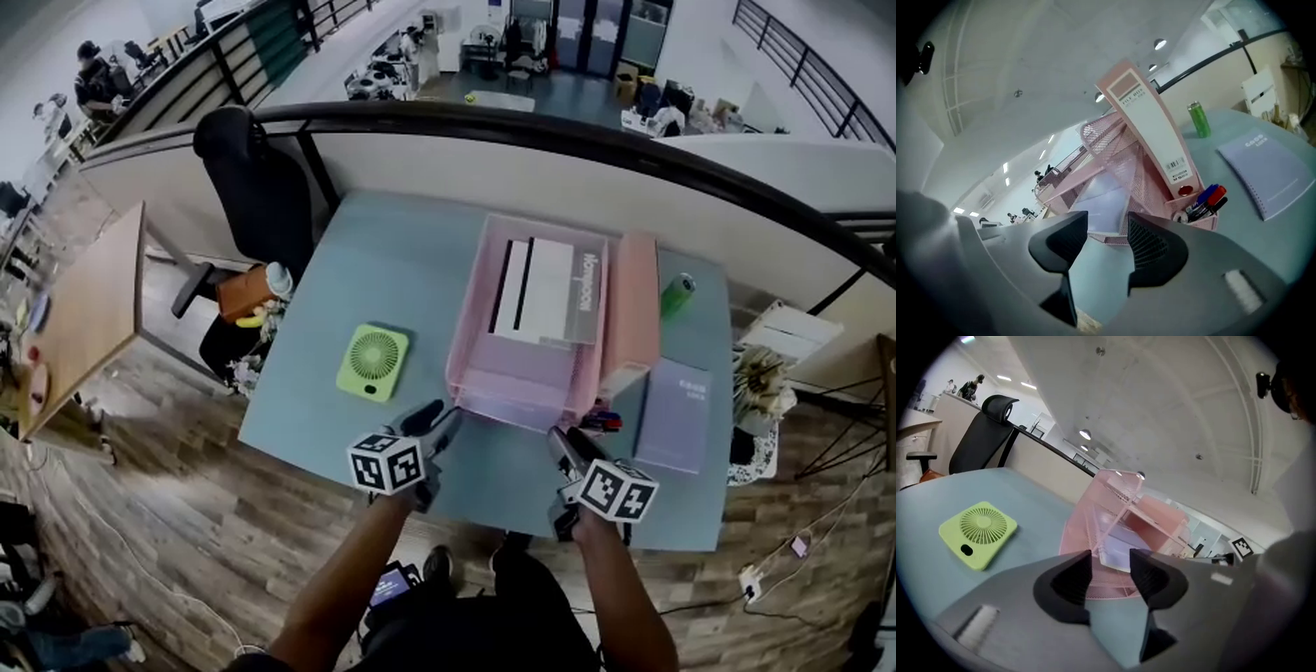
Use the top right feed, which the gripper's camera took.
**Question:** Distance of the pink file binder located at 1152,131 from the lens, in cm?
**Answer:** 12.8 cm from the camera.

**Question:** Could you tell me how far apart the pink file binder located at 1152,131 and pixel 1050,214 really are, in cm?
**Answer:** Around 185.2 cm, point to point.

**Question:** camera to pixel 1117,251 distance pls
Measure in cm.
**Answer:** Close to 23.2 cm.

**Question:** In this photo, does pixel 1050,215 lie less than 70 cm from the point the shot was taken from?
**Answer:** nope

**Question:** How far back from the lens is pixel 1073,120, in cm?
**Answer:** I'd say 372.5 cm.

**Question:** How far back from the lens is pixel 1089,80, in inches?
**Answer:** Looks like 136.6 in.

